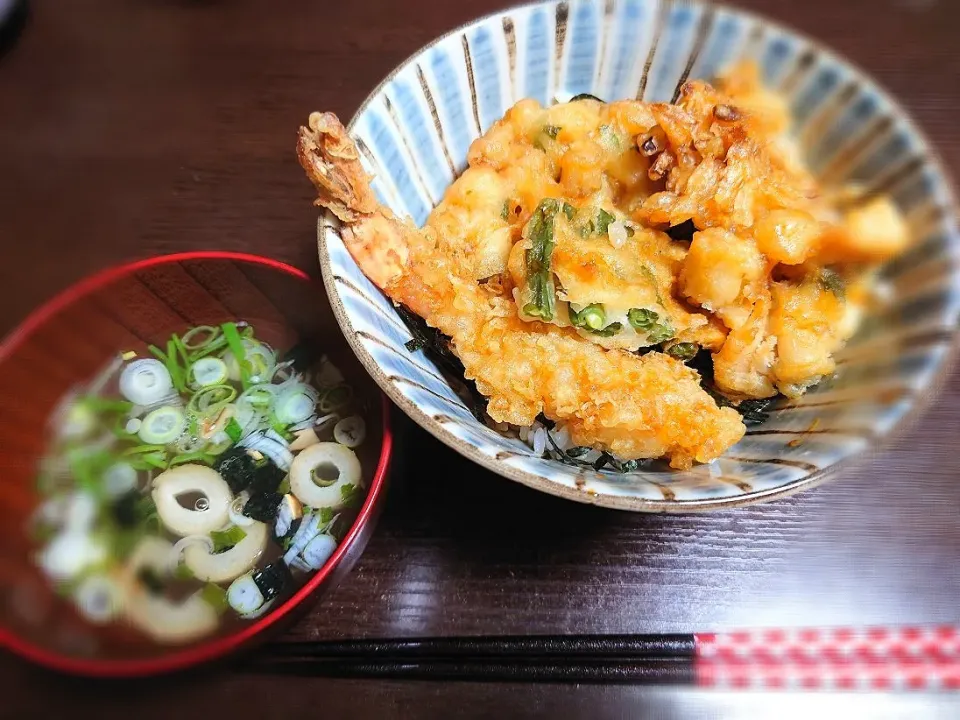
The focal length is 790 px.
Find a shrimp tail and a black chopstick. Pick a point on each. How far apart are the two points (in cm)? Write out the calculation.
Shrimp tail: pixel (353, 200), depth ≈ 21.6 cm
Black chopstick: pixel (490, 670), depth ≈ 22.2 cm
Offset in the image plane ≈ 13.7 cm
Depth offset = 22.2 - 21.6 = 0.6 cm
Total distance = √(offset in the image plane² + depth offset²) = √(13.7² + 0.6²) = 13.7 cm
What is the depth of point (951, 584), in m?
0.234
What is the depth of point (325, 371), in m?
0.267
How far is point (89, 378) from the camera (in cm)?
26.1
